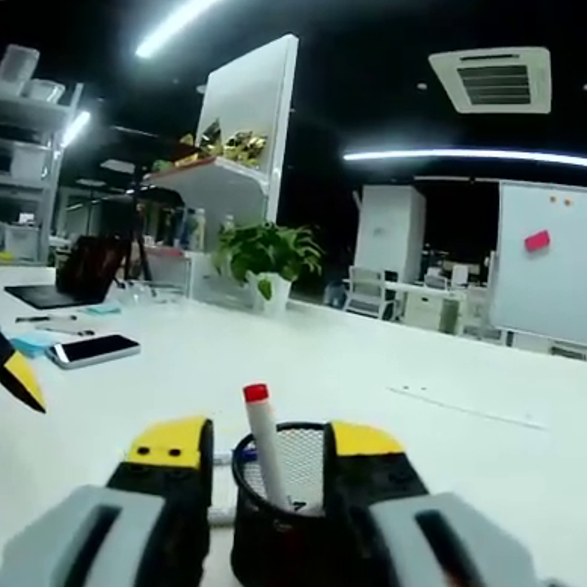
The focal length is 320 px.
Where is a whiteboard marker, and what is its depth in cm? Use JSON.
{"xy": [255, 393], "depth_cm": 16.1}
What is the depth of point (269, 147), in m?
1.371
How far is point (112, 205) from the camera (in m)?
7.109
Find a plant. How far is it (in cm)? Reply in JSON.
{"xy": [255, 249], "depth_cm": 100.2}
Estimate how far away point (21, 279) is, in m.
0.949
